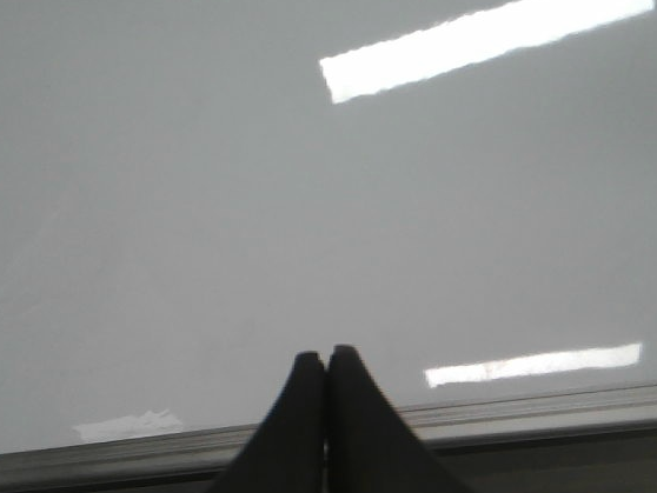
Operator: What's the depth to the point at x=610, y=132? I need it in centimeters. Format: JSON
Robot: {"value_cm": 30.0}
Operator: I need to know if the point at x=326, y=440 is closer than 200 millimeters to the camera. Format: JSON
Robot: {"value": true}
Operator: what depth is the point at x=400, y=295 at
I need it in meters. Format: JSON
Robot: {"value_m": 0.310}
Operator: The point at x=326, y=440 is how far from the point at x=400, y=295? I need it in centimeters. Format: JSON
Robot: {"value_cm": 22.0}
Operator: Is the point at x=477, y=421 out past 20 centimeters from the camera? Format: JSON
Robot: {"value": true}
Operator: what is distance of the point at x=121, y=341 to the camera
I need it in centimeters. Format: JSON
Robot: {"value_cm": 34.6}
